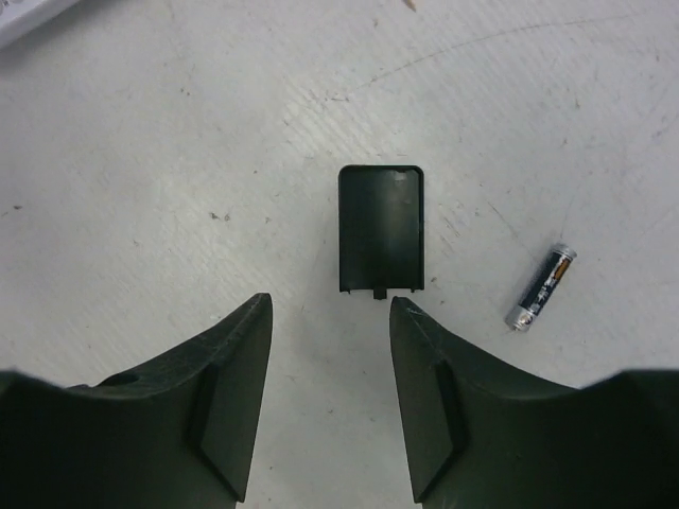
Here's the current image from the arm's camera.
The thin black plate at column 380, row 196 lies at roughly 192 millimeters from the camera.
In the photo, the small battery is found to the right of the gripper.
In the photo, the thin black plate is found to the right of the gripper.
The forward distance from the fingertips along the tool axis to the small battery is 17 millimeters.
